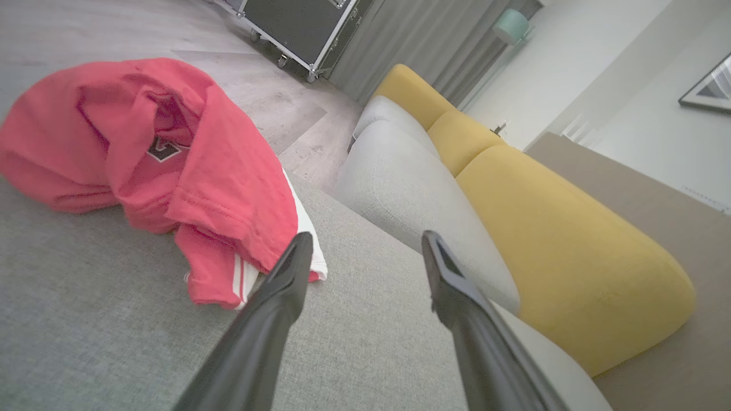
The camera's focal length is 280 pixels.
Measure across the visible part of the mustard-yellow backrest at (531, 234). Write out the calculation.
True size ≈ 109.8 cm
Endpoints: (458, 175), (661, 340)
Apparent size = √((661 - 458)² + (340 - 175)²) = 262 px
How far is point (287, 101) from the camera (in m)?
1.79
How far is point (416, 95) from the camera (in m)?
2.54
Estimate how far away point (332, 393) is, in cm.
19.2
